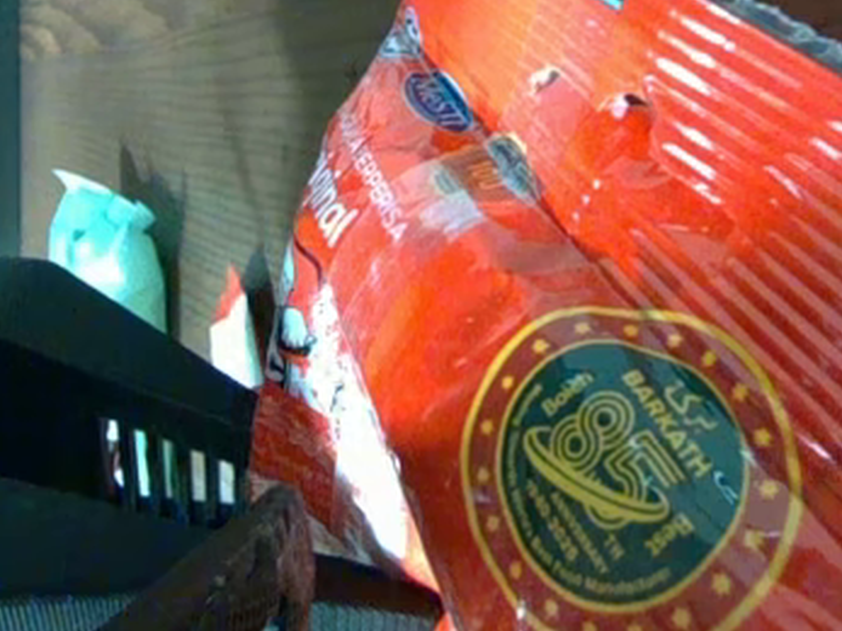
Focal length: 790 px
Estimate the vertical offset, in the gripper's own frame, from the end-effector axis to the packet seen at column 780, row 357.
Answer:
29 mm up.
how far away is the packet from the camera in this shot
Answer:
79 mm.
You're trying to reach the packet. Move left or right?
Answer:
Right.
